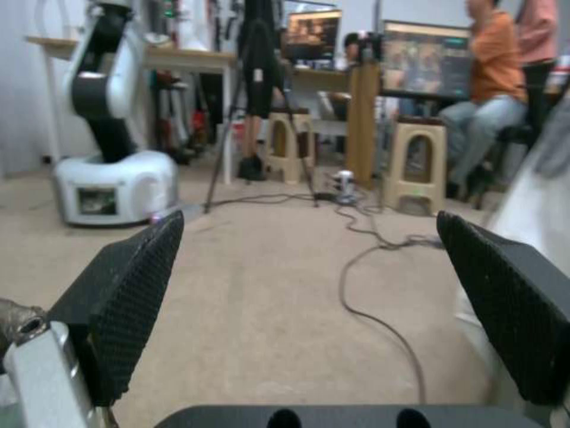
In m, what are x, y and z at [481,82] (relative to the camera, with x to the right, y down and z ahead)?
(1.391, -0.700, 2.042)

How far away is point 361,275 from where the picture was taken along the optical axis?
42.89 inches

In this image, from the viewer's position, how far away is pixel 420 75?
180.5cm

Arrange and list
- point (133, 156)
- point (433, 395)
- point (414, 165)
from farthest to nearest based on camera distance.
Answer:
1. point (414, 165)
2. point (133, 156)
3. point (433, 395)

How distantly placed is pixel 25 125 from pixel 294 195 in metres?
1.850

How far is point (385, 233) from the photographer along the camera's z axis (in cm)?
146.1

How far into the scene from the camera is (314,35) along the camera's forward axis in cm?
270.0

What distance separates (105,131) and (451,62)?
1.999m

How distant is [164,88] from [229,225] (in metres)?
1.556

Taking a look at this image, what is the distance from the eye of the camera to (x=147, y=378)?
2.125 ft

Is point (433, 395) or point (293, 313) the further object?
point (293, 313)

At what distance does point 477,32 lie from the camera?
6.599 feet

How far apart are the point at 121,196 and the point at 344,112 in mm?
2050

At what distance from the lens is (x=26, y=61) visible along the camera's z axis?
194.1 cm

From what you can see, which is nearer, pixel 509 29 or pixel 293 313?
pixel 293 313

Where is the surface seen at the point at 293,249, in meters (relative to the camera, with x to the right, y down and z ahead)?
(0.031, 0.116, 1.251)

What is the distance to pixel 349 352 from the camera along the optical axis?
0.745 metres

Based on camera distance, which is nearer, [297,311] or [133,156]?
[297,311]

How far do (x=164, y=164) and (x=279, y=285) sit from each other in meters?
0.837

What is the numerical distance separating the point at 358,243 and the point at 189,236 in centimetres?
77.0

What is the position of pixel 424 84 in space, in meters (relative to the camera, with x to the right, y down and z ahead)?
(0.871, -0.610, 1.809)

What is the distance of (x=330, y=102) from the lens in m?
2.746

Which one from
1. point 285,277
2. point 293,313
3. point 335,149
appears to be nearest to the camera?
point 293,313
